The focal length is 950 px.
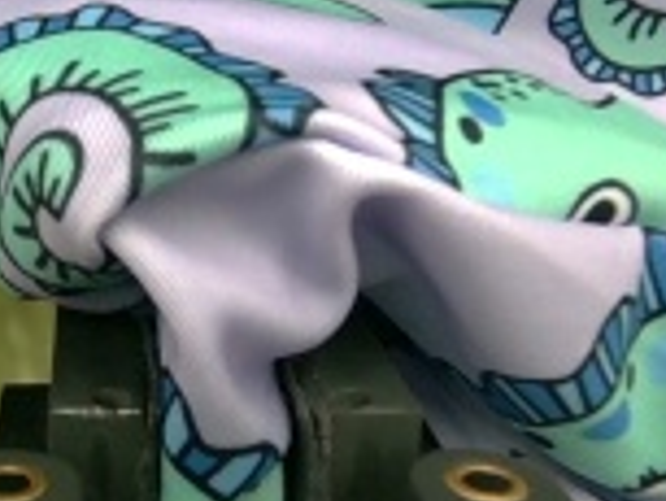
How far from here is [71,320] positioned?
3.41 inches

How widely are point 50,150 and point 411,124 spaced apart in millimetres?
31

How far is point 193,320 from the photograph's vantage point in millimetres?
77

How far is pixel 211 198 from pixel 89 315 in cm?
1.9

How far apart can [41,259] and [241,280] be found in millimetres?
18

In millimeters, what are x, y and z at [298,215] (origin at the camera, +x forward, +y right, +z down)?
(80, -3, -3)

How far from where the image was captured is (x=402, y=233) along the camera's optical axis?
8.3 cm

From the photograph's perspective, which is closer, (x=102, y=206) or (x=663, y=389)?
(x=102, y=206)

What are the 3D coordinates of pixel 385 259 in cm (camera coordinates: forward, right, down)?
(8.6, 0.4, 0.1)

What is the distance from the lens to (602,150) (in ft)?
0.313

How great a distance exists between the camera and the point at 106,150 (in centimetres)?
7.6

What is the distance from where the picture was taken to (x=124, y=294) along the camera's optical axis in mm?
85

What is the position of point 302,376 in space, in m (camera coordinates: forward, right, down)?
(0.082, -0.003, 0.011)

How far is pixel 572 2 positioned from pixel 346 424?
81 millimetres

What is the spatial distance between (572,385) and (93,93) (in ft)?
0.161

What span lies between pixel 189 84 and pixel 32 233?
0.061 ft

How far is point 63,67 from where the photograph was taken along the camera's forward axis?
0.271ft

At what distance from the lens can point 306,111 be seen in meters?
0.079

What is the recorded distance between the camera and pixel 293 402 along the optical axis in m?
0.082
